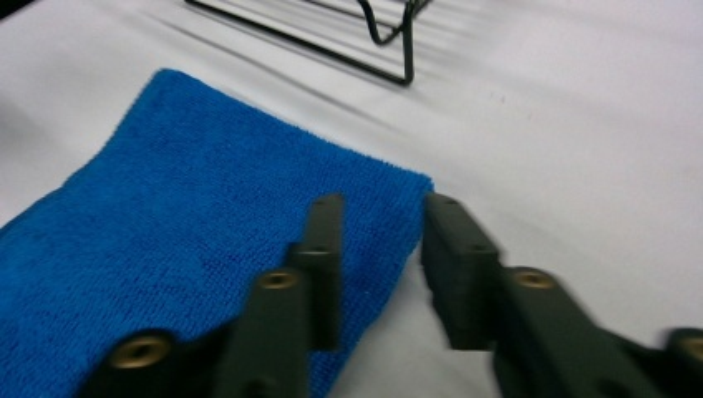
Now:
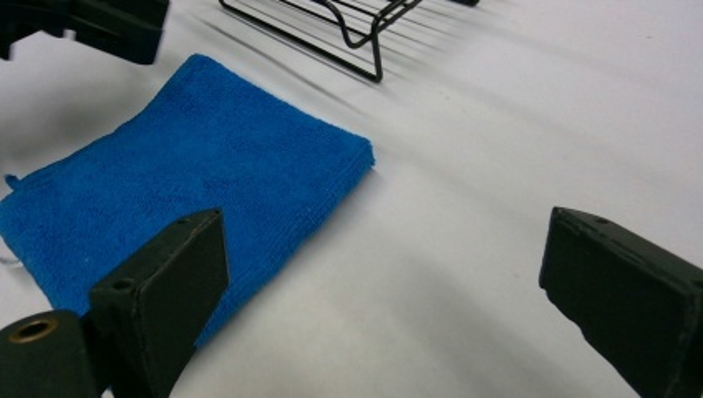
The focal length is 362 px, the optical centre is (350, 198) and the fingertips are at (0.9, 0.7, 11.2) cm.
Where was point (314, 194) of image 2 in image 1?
[369, 268]
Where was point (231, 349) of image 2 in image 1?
out of view
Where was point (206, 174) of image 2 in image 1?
[204, 248]
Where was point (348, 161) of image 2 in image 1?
[408, 211]
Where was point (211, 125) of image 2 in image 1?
[197, 166]
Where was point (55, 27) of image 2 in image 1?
out of view
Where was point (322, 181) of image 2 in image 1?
[376, 246]
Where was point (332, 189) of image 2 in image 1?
[394, 258]
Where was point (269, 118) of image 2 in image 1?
[277, 151]
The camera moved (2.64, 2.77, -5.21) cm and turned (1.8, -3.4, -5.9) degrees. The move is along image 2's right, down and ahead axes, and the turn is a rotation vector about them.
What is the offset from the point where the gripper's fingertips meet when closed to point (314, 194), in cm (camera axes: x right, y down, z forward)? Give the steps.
Match in image 1: (369, 268)
Lens distortion: small
Corrected for the turn = (369, 268) rotated by (-1.8, 3.4, 5.9) degrees = (383, 283)
Parallax in y = 283 - 194 = 89 px
Pixels from centre = 283 - 198 = 85 px
Depth = (focal length * move down - pixels from centre * move ahead) / parallax = (362 * 2.77 - 85 * (-5.21)) / 89 = (1002.74 - (-442.85)) / 89 = 1445.59 / 89 = 16.2 cm
Right of the camera = (x - centre x) * depth / focal length = (314 - 350) * 16.2 / 362 = -1.6 cm
Down from the camera = (y - centre y) * depth / focal length = (194 - 198) * 16.2 / 362 = -0.2 cm
From the fingertips = (right, down, depth) - fingertips = (-1.6, -0.2, 16.2) - (0.9, 0.7, 11.2) = (-2.5, -0.9, 5.0) cm
Between the fingers? no
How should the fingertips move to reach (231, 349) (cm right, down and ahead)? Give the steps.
Match in image 1: out of view, so can't triangulate
Depth by eye: about 14.9 cm
Right of the camera = (x - centre x) * depth / focal length = (231 - 350) * 14.9 / 362 = -4.9 cm
Down from the camera = (y - centre y) * depth / focal length = (349 - 198) * 14.9 / 362 = 6.2 cm
From the fingertips = (right, down, depth) - fingertips = (-4.9, 6.2, 14.9) - (0.9, 0.7, 11.2) = (-5.8, 5.5, 3.7) cm
Between the fingers? no
